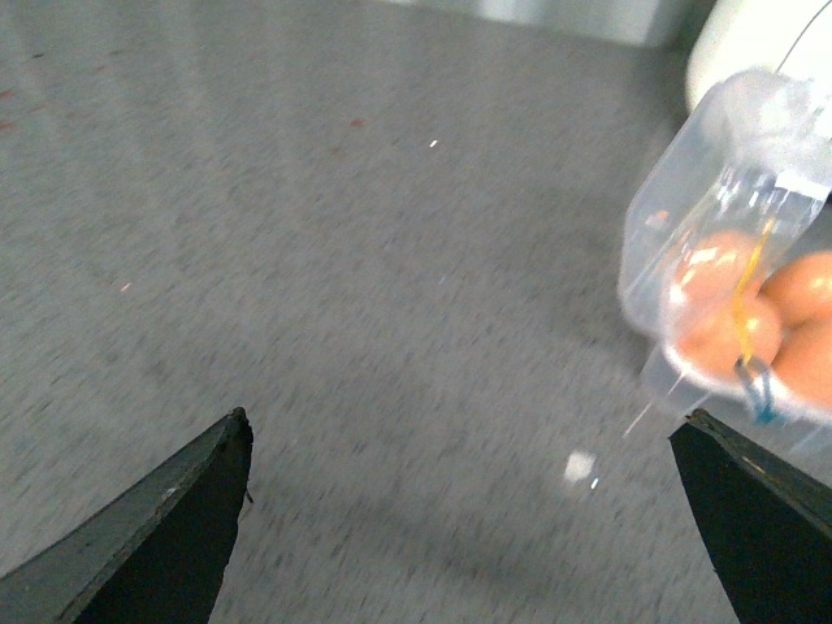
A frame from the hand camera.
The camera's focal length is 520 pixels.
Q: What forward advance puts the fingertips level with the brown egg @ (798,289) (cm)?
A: 15.5
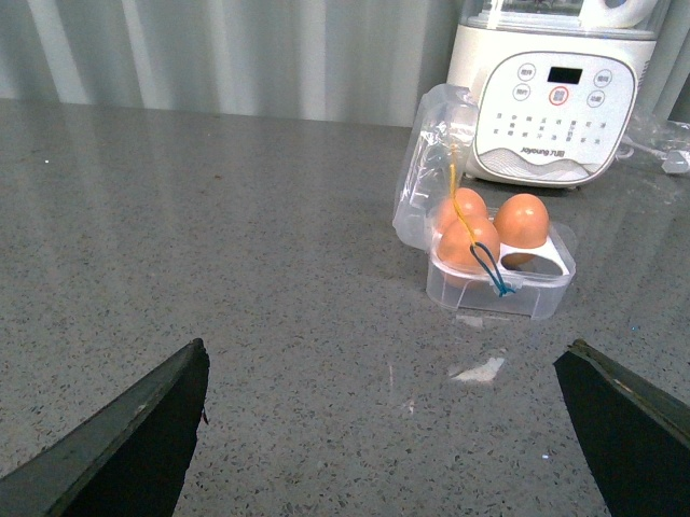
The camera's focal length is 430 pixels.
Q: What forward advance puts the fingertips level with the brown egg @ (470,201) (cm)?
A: 23.3
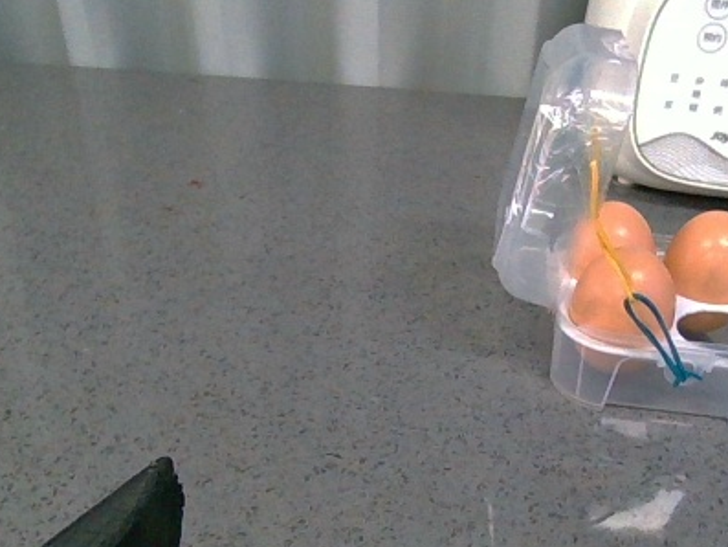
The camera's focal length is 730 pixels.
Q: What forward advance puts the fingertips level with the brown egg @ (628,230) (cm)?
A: 22.9
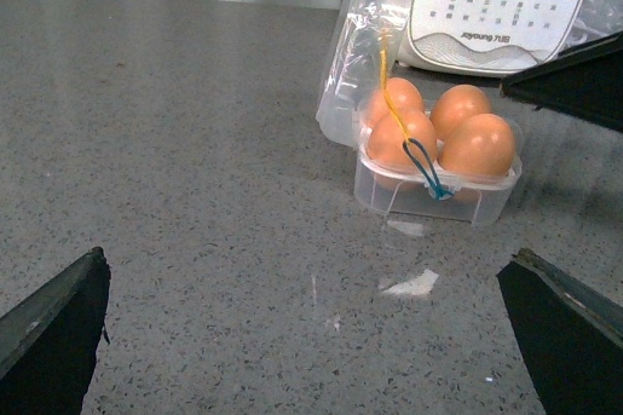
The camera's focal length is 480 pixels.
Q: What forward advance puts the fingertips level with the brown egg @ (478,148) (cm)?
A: 17.9
